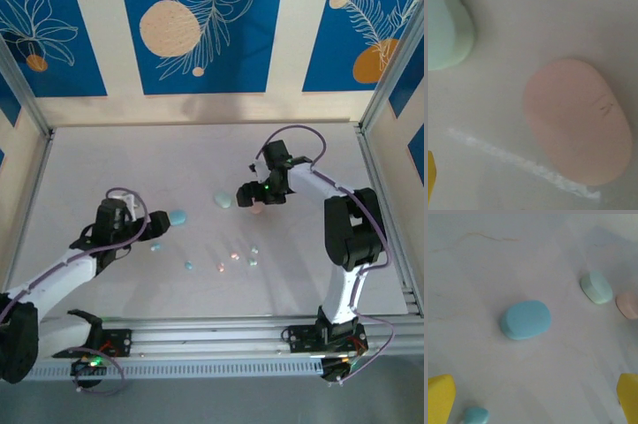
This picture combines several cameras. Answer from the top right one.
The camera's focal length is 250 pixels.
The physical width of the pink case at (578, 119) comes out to 4.1 cm.
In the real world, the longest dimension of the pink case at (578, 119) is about 6.0 cm.
